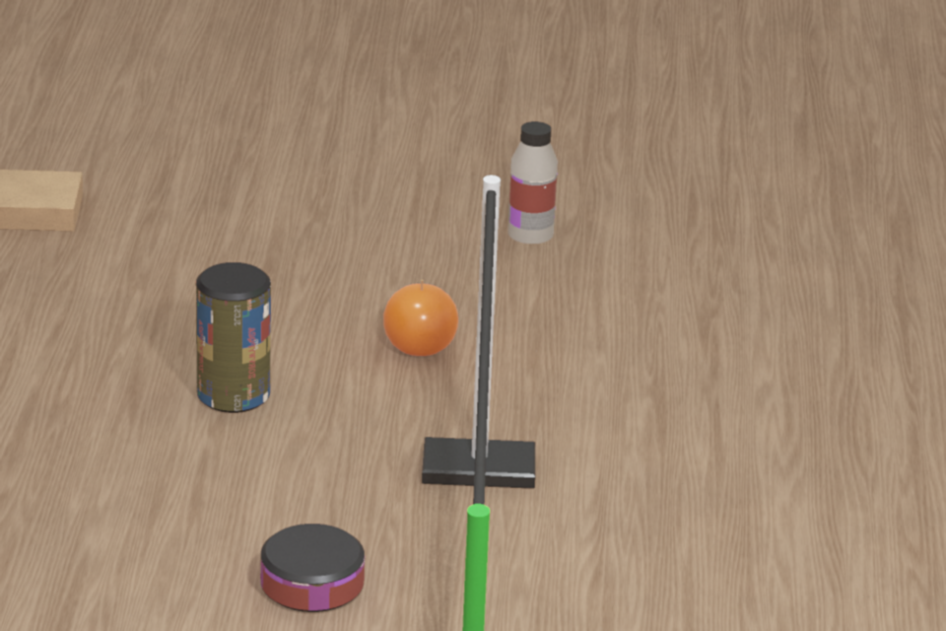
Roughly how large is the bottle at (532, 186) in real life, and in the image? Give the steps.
Real span ≈ 12.2 cm
Opposite edges: (530, 243), (536, 122)
Apparent span = √((536 − 530)² + (243 − 122)²) = 121 px
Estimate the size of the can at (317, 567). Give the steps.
Real span ≈ 8.4 cm
Opposite edges: (260, 567), (364, 567)
Apparent span = 364 − 260 = 104 px
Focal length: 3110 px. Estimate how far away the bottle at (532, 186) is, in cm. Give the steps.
Depth = focal length × real span ÷ apparent span = 3110 × 12.2 ÷ 121 = 313.6 cm
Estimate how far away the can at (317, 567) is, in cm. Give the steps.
Depth = focal length × real span ÷ apparent span = 3110 × 8.4 ÷ 104 = 251.2 cm
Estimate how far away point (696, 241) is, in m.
3.088
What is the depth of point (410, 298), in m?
2.843
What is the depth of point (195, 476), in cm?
268.2
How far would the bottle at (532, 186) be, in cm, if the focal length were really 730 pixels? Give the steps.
Depth = focal length × real span ÷ apparent span = 730 × 12.2 ÷ 121 = 73.6 cm
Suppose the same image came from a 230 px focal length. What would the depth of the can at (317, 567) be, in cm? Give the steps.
Depth = focal length × real span ÷ apparent span = 230 × 8.4 ÷ 104 = 18.6 cm
